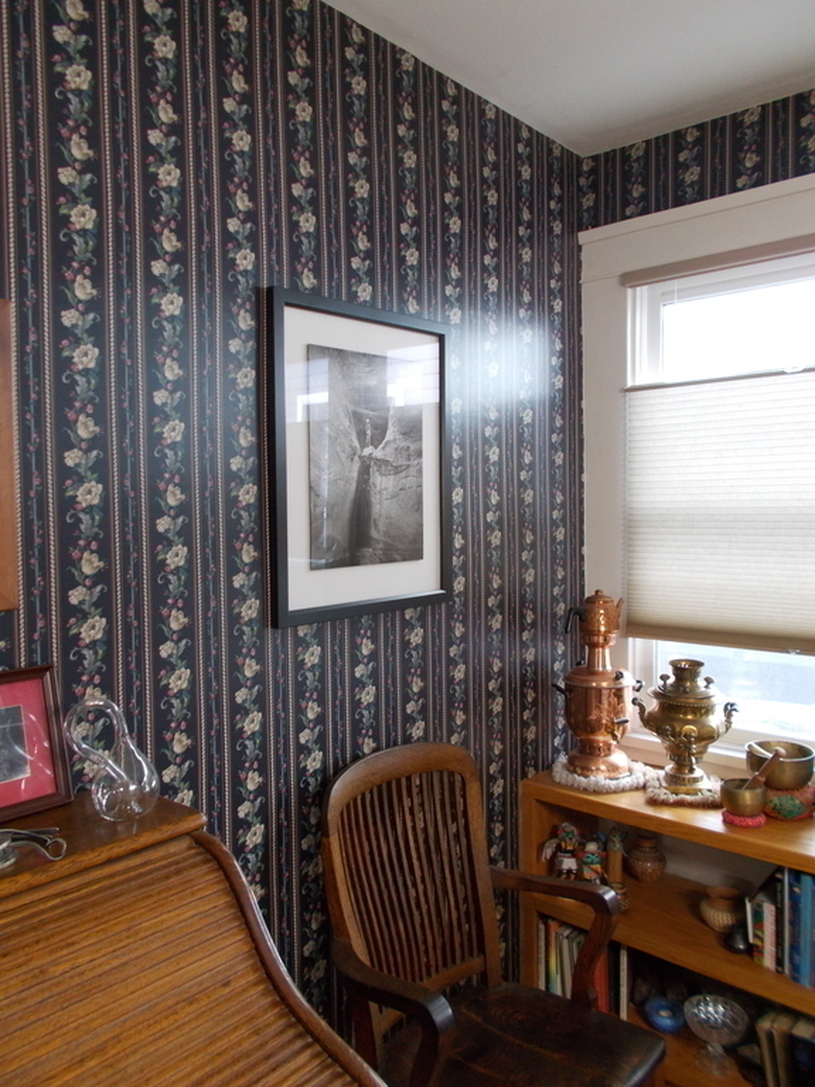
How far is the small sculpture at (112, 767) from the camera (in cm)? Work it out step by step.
Edges: (87, 697), (137, 817)
Real span ≈ 18.0 cm
Span in the image = √((137 - 87)² + (817 - 697)²) = 130 px
Focal length ≈ 820 px
Distance = focal length · real span / span in the image = 820 · 18.0 / 130 = 113.5 cm
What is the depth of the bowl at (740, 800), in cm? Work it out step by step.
Edges: (720, 798), (765, 798)
Real span ≈ 10.1 cm
Span in the image = 765 - 720 = 45 px
Distance = focal length · real span / span in the image = 820 · 10.1 / 45 = 184.0 cm
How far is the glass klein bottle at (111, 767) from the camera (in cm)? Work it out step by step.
Edges: (88, 697), (137, 817)
Real span ≈ 18.0 cm
Span in the image = √((137 - 88)² + (817 - 697)²) = 130 px
Distance = focal length · real span / span in the image = 820 · 18.0 / 130 = 113.5 cm
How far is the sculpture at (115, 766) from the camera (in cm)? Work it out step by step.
Edges: (86, 698), (135, 818)
Real span ≈ 18.0 cm
Span in the image = √((135 - 86)² + (818 - 698)²) = 130 px
Distance = focal length · real span / span in the image = 820 · 18.0 / 130 = 113.5 cm
